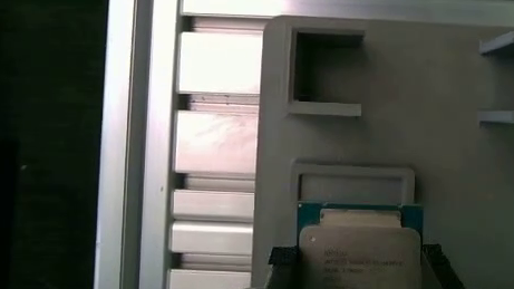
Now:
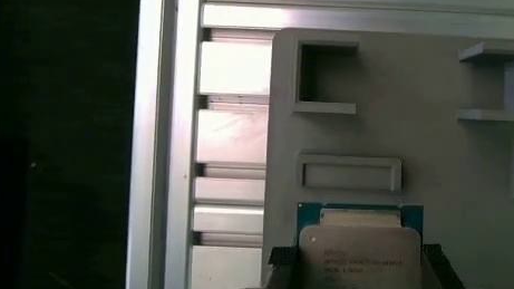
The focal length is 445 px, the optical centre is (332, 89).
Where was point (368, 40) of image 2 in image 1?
[375, 30]
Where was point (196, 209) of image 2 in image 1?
[175, 226]
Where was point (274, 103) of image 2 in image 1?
[265, 103]
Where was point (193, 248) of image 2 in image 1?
[171, 272]
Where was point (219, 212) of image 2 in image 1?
[200, 230]
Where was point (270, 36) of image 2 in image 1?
[261, 25]
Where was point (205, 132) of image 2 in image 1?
[185, 137]
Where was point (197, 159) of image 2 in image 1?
[176, 168]
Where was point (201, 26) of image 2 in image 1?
[180, 14]
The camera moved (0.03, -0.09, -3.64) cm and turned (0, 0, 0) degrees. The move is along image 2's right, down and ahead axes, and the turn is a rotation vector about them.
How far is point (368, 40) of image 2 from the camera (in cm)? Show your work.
Match in image 1: (375, 30)
Lens distortion: small
Corrected for the turn = (375, 30) rotated by (0, 0, 0) degrees = (375, 30)
Disparity in y = 30 - 40 = -10 px
Pixels from centre = 30 - 89 = -59 px
Depth = (focal length × move down - pixels from centre × move ahead) / disparity = (445 × (-0.09) - (-59) × (-3.64)) / (-10) = (-40.05 - 214.76) / (-10) = -254.81 / (-10) = 25.5 cm
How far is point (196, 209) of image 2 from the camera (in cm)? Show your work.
Match in image 1: (175, 226)
Lens distortion: small
Corrected for the turn = (175, 226) rotated by (0, 0, 0) degrees = (175, 226)
Disparity in x = 175 - 196 = -21 px
Pixels from centre = 175 - 332 = -157 px
Depth = (focal length × move right - pixels from centre × move ahead) / disparity = (445 × 0.03 - (-157) × (-3.64)) / (-21) = (13.35 - 571.48) / (-21) = -558.13 / (-21) = 26.6 cm
